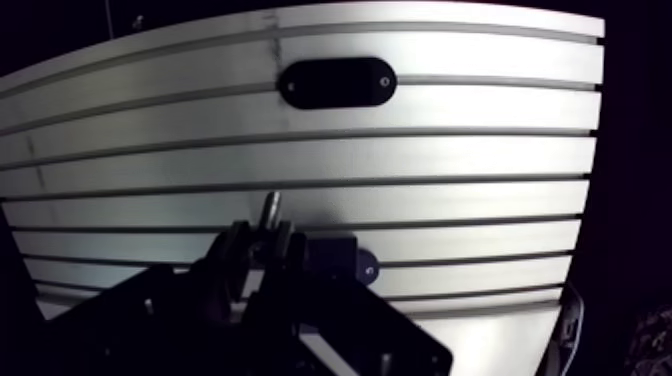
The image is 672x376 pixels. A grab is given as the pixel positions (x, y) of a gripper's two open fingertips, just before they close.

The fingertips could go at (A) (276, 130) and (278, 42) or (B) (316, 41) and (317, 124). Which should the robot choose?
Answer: B

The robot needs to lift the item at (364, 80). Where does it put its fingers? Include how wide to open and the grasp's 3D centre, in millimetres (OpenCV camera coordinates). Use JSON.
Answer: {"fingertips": [[329, 40], [350, 122]], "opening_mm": 78, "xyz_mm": [7, -105, 333]}

